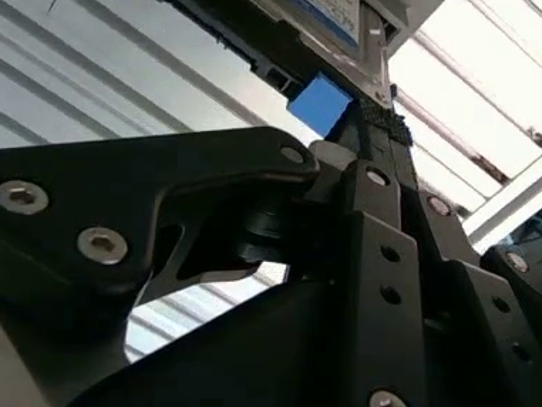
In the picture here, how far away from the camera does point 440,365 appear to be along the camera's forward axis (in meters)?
0.085

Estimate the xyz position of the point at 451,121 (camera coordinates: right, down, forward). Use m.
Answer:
(0.126, -0.057, 0.381)

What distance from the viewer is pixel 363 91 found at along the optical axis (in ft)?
0.685

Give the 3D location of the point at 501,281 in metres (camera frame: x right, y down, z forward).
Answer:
(0.041, 0.014, 0.098)

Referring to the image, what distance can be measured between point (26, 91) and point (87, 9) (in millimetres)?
84

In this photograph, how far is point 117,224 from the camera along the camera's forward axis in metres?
0.080

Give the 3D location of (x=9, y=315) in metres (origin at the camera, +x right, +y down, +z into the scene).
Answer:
(-0.032, 0.014, 0.074)

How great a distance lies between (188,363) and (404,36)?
31.4 centimetres

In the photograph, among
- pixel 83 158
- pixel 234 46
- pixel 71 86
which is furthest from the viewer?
pixel 71 86

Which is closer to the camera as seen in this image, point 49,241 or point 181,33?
point 49,241

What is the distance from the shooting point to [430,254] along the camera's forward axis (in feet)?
0.359

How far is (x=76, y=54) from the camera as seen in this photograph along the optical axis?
1.292 ft

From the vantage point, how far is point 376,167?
0.405 ft

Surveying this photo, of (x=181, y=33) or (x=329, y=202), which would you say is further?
(x=181, y=33)

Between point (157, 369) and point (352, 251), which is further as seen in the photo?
point (352, 251)

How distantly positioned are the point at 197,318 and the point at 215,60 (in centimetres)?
25.1

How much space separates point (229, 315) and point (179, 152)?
3.2 centimetres

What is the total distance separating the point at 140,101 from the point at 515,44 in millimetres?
259

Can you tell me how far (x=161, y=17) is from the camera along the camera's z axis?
0.369 m

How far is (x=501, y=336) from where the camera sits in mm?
83

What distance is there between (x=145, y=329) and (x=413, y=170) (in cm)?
45.2

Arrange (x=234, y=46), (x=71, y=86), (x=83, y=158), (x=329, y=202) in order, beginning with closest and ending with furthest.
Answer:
1. (x=83, y=158)
2. (x=329, y=202)
3. (x=234, y=46)
4. (x=71, y=86)

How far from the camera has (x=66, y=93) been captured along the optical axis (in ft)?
1.353
